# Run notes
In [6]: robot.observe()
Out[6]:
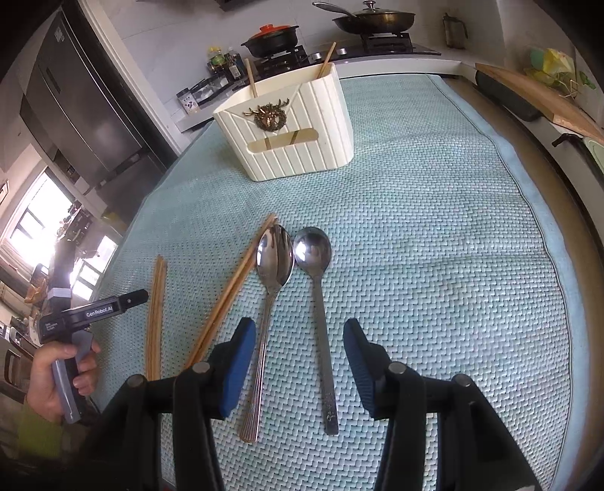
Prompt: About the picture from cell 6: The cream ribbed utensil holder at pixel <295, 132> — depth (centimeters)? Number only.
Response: 25

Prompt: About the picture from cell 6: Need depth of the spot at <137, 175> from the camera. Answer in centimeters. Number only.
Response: 93

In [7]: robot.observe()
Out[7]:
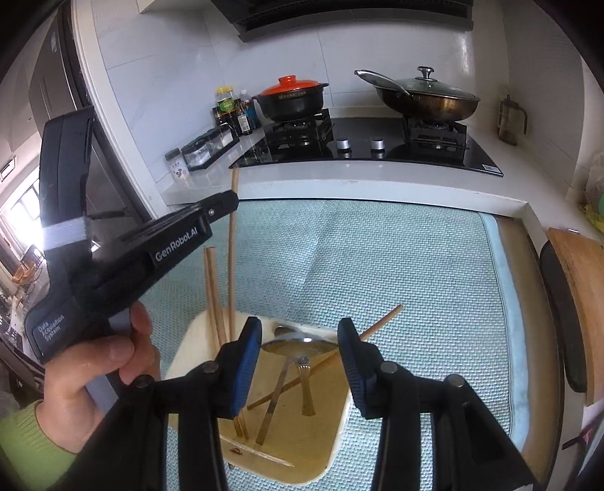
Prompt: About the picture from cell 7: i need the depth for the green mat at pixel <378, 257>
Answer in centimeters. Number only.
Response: 38

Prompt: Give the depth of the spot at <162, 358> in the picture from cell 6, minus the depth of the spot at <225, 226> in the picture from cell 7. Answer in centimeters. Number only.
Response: -31

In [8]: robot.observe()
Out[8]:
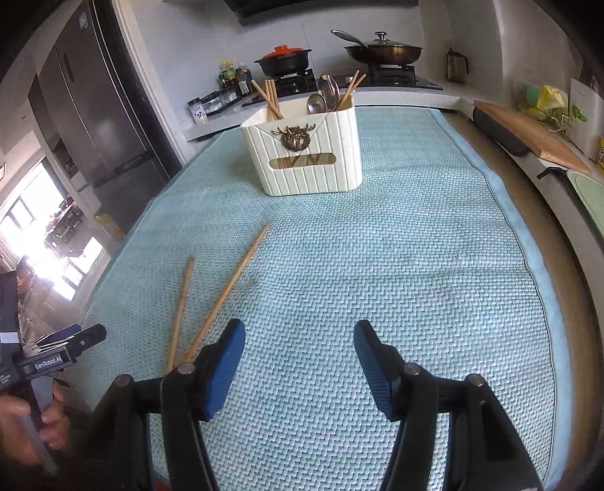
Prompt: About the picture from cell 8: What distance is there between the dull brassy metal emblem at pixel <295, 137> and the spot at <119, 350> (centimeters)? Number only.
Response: 39

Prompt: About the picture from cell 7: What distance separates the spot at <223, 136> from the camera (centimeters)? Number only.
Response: 78

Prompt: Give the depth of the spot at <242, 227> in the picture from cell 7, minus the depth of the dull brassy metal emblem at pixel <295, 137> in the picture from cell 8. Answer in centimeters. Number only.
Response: 24

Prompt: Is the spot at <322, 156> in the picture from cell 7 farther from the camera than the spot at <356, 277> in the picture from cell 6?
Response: Yes.

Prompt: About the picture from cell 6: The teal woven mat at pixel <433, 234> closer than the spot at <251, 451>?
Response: No.

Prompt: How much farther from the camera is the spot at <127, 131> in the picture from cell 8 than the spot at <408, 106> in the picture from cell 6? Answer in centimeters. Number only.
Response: 37

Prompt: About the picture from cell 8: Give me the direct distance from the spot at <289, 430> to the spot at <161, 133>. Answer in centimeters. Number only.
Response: 102

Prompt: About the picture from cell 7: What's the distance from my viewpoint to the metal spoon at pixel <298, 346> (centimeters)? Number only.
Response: 18

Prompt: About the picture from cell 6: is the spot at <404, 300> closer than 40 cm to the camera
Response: Yes.

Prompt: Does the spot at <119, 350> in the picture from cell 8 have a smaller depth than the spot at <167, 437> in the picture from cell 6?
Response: No.

